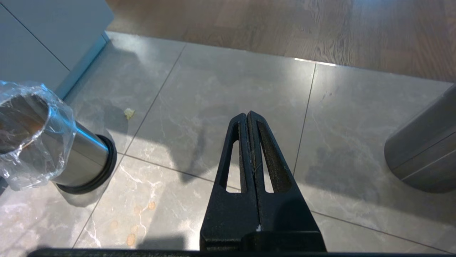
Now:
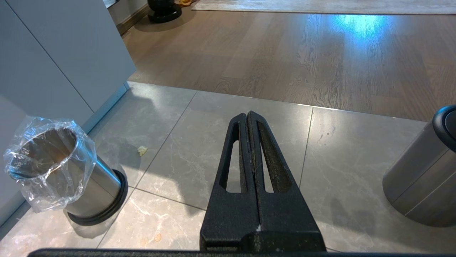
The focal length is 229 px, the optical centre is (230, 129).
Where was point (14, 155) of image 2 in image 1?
out of view
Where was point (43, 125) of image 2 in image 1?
[7, 90]
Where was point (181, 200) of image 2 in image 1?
[173, 167]
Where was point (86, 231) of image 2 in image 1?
[77, 200]
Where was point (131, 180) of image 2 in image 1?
[119, 146]
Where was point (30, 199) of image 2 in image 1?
[6, 176]
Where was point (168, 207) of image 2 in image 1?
[160, 174]
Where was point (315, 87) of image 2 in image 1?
[319, 40]
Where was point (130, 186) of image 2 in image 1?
[119, 152]
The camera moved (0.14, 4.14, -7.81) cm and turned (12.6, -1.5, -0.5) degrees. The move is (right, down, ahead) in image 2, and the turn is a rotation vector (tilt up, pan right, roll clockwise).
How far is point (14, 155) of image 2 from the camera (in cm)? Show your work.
Same point in image 1: out of view, so can't triangulate
Depth: about 65.7 cm
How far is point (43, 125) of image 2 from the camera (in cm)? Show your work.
Same point in image 1: (7, 90)
Lens distortion: small
Corrected for the turn = (7, 90) rotated by (-12.6, 1.5, 0.5) degrees = (21, 139)
Shift in x = 21 - 43 = -22 px
Pixels from centre = 21 - 230 = -209 px
Depth = (focal length * move right - pixels from centre * move ahead) / shift = (229 * 0.14 - (-209) * (-7.81)) / (-22) = (32.06 - 1632.29) / (-22) = -1600.23 / (-22) = 72.7 cm
